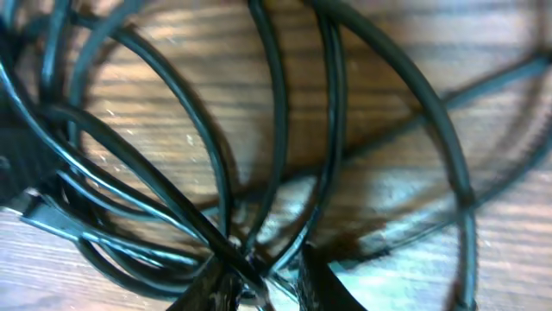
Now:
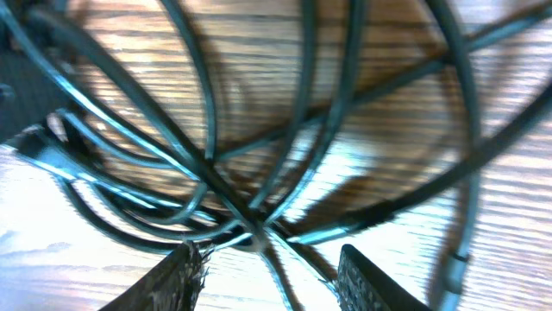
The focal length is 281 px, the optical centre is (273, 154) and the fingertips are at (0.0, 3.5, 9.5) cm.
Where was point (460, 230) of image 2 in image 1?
[462, 276]
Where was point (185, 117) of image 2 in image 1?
[177, 174]
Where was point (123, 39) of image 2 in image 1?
[117, 105]
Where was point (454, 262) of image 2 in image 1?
[460, 309]
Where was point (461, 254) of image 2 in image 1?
[467, 301]
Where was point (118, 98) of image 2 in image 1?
[110, 158]
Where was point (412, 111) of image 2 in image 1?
[402, 164]
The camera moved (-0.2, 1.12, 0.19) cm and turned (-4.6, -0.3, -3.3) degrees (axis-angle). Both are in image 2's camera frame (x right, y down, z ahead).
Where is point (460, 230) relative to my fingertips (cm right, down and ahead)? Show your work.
Same point in image 1: (462, 276)
Lens distortion: small
Without the rotation = (462, 276) rotated by (4.6, 0.3, 3.3) degrees = (452, 261)
Parallax in y = 261 − 230 = 31 px
Pixels from centre = 261 − 154 = 107 px
Depth = (focal length × move down − pixels from centre × move ahead) / parallax = (281 × 1.12 − 107 × 0.19) / 31 = (314.72 − 20.33) / 31 = 294.39 / 31 = 9.5 cm
Right of the camera = (x − centre x) × depth / focal length = (460 − 273) × 9.5 / 281 = 6.3 cm
Down from the camera = (y − centre y) × depth / focal length = (230 − 154) × 9.5 / 281 = 2.6 cm
From the fingertips = (right, down, depth) − fingertips = (6.3, 2.6, 9.5) − (0.0, 3.5, 9.5) = (6.3, -0.9, 0.0) cm
Between the fingers? no
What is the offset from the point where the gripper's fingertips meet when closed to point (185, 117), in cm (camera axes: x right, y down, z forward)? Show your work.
Same point in image 1: (177, 174)
Lens distortion: small
Without the rotation = (177, 174) rotated by (4.6, 0.3, 3.3) degrees = (178, 146)
Parallax in y = 146 − 117 = 29 px
Pixels from centre = 146 − 154 = -8 px
Depth = (focal length × move down − pixels from centre × move ahead) / parallax = (281 × 1.12 − (-8) × 0.19) / 29 = (314.72 − (-1.52)) / 29 = 316.24 / 29 = 10.9 cm
Right of the camera = (x − centre x) × depth / focal length = (185 − 273) × 10.9 / 281 = -3.4 cm
Down from the camera = (y − centre y) × depth / focal length = (117 − 154) × 10.9 / 281 = -1.4 cm
From the fingertips = (right, down, depth) − fingertips = (-3.4, -1.4, 10.9) − (0.0, 3.5, 9.5) = (-3.4, -4.9, 1.4) cm
Between the fingers? no
